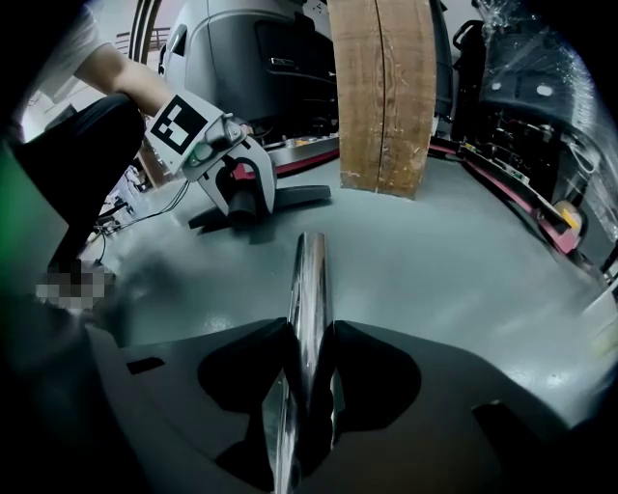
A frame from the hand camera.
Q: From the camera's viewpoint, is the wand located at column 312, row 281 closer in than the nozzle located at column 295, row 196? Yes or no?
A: yes
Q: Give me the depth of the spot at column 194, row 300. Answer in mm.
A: 147 mm
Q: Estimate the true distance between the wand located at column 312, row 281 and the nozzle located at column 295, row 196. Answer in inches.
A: 6.6 in
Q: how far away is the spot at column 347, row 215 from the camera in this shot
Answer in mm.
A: 225 mm
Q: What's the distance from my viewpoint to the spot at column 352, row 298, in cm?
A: 13.3 cm
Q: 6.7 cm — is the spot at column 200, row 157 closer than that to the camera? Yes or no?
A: no
